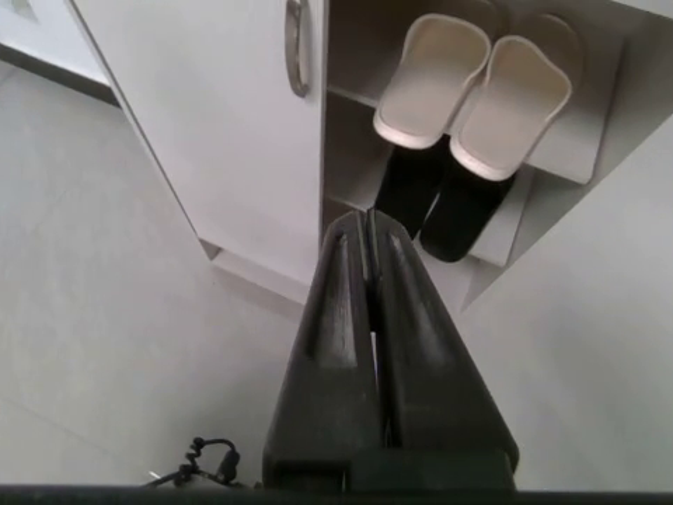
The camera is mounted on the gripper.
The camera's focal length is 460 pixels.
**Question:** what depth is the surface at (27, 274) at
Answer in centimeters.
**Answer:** Approximately 101.8 cm.

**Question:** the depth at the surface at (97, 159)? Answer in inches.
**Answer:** Approximately 43.9 in.

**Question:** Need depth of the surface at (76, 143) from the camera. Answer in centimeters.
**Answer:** Approximately 112.7 cm.

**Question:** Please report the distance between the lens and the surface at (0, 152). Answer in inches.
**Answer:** Approximately 45.0 in.

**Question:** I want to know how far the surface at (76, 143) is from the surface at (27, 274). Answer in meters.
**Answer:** Approximately 0.341 m.

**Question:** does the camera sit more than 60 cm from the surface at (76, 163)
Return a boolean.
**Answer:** True

